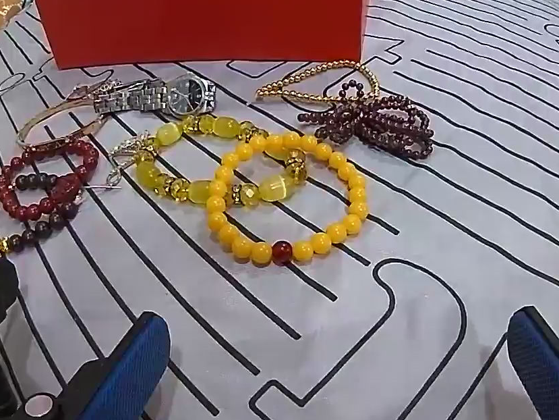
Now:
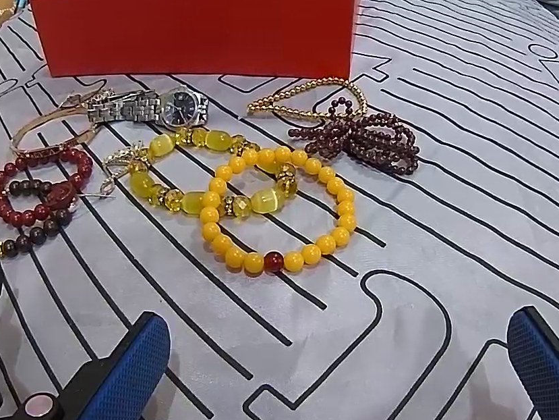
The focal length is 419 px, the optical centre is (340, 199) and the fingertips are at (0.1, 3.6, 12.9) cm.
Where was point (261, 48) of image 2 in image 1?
[270, 32]
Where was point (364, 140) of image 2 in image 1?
[376, 124]
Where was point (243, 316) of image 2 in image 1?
[251, 308]
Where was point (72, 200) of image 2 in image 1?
[78, 193]
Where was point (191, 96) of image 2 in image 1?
[198, 83]
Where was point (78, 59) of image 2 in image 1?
[84, 49]
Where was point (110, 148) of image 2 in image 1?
[116, 138]
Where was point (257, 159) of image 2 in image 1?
[265, 145]
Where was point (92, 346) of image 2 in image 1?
[98, 342]
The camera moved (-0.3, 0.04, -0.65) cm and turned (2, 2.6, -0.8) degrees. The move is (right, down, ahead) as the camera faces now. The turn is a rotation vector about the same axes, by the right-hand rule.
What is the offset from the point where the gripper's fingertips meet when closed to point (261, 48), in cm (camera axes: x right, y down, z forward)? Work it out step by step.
Match in image 1: (270, 32)
Lens distortion: too large to triangulate
Estimated depth ~ 23.2 cm
Right of the camera ~ -4.7 cm
Down from the camera ~ -8.9 cm
Offset = (right, down, depth) - fingertips = (-4.7, -8.9, 23.2) - (0.1, 3.6, 12.9) = (-4.8, -12.5, 10.3) cm
If I closed now, would that point be between the fingertips? no
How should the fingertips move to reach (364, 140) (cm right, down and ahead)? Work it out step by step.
Match in image 1: (376, 124)
Lens distortion: small
With the camera's turn undone = (376, 124) rotated by (-2, -2.6, 0.8) degrees = (358, 140)
Disparity in x = 358 - 364 = -6 px, too small to triangulate
Estimated depth ~ 20.0 cm
Right of the camera = (x - centre x) * depth / focal length = (364 - 340) * 20.0 / 419 = 1.1 cm
Down from the camera = (y - centre y) * depth / focal length = (140 - 199) * 20.0 / 419 = -2.8 cm
Offset = (right, down, depth) - fingertips = (1.1, -2.8, 20.0) - (0.1, 3.6, 12.9) = (1.0, -6.4, 7.1) cm
If I closed now, would that point be between the fingertips? no
